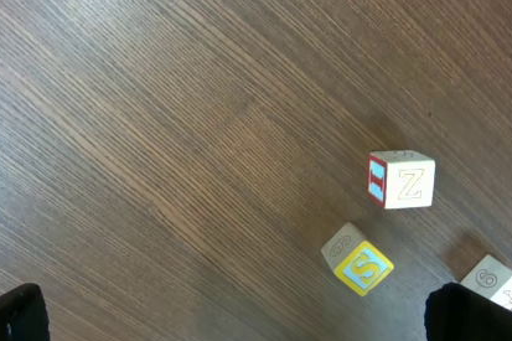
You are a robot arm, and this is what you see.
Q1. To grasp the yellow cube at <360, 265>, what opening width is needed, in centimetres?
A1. About 4.0 cm

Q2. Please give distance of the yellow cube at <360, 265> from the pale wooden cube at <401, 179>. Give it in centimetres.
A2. About 6.0 cm

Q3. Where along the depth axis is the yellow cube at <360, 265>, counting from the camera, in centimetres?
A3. About 25.3 cm

